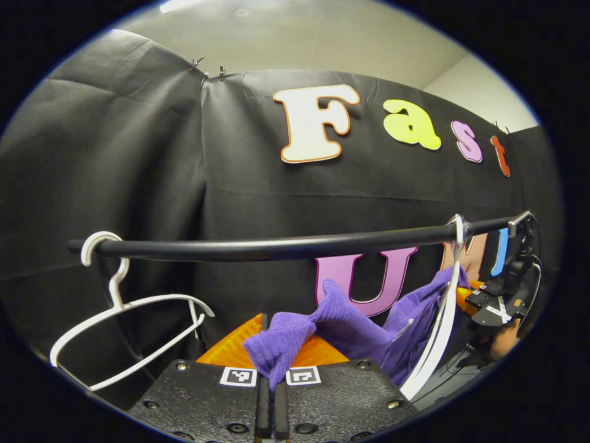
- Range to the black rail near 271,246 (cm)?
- approx. 12.2 centimeters
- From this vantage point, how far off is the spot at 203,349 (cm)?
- approx. 42.7 centimeters
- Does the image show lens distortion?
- Yes, it has a curved fisheye look with dark corners.
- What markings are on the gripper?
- It has square black-and-white fiducial markers.
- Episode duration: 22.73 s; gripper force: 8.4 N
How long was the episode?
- The episode lasted 22.73 s.
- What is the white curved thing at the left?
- It is a clothes hanger.
